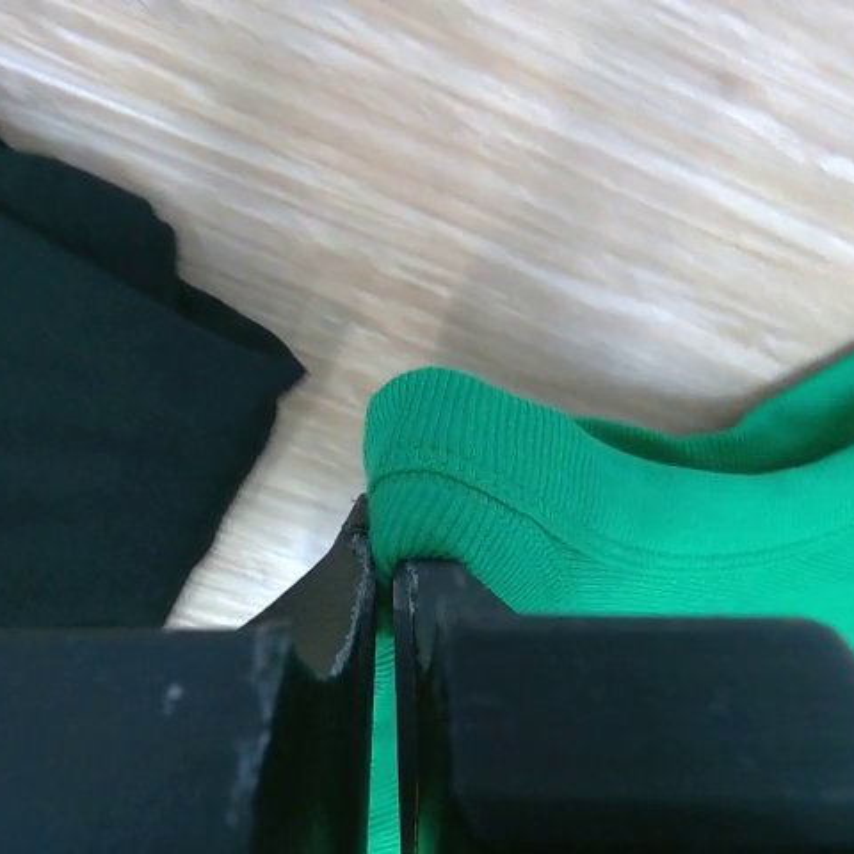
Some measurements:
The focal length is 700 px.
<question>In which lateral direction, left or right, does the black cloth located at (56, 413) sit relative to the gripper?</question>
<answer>left</answer>
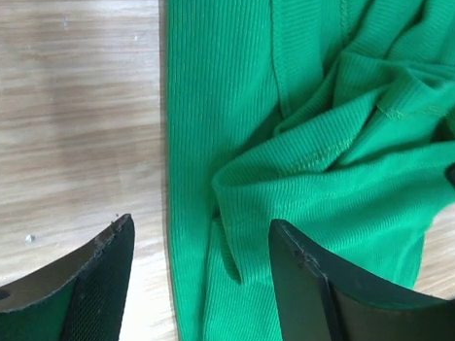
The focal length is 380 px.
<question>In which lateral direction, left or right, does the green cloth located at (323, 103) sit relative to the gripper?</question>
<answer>right</answer>
